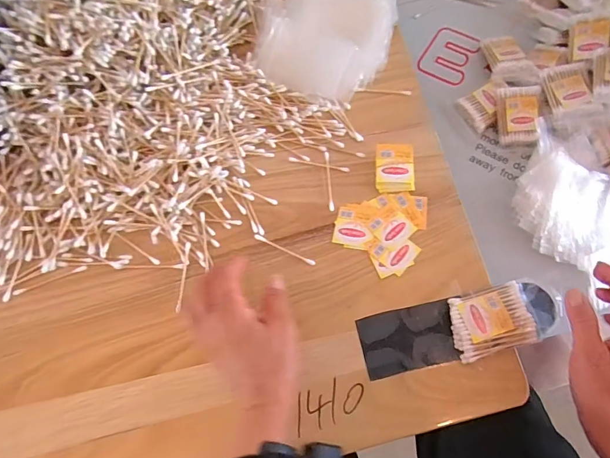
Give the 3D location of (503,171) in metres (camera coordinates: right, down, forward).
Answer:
(0.262, -0.076, 0.482)

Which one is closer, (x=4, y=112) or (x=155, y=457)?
(x=155, y=457)

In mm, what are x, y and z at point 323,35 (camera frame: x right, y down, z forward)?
(26, -231, 477)

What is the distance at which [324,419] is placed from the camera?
14.16 inches

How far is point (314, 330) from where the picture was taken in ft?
1.27

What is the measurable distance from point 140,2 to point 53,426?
1.394 ft

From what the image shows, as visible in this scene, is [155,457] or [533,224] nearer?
[155,457]

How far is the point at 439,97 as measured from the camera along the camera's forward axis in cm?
53.3

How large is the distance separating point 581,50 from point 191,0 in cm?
48.4

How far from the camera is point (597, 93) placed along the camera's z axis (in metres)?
0.43

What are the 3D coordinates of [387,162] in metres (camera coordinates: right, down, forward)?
(0.093, -0.073, 0.426)

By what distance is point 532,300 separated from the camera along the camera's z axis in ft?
1.19

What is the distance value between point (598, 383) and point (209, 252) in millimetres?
373

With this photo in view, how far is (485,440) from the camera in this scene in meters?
0.35

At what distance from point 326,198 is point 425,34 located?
328 millimetres

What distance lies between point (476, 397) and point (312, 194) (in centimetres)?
26.5

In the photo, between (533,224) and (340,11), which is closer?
(533,224)

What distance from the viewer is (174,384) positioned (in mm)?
391

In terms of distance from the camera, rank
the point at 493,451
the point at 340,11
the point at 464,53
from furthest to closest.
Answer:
the point at 464,53
the point at 340,11
the point at 493,451

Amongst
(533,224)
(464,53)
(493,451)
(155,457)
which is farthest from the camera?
(464,53)

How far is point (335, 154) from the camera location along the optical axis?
0.45m

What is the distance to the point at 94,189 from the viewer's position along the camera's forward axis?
0.45 meters

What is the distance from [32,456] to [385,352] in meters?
0.33
